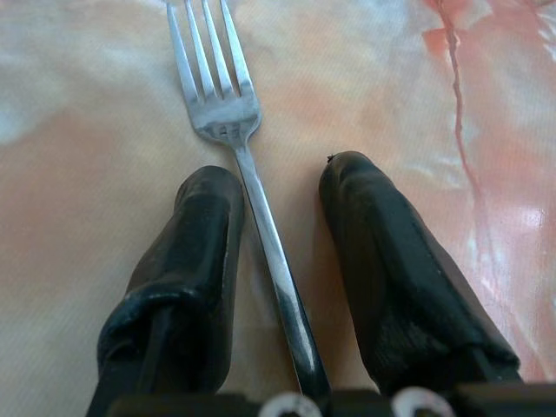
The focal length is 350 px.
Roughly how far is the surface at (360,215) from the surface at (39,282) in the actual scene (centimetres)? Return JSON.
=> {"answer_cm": 8.4}
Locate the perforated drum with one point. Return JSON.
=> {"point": null}
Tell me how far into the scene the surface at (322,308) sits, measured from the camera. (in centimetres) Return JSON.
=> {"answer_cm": 8.7}
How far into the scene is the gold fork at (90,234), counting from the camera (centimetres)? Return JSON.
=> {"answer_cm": null}
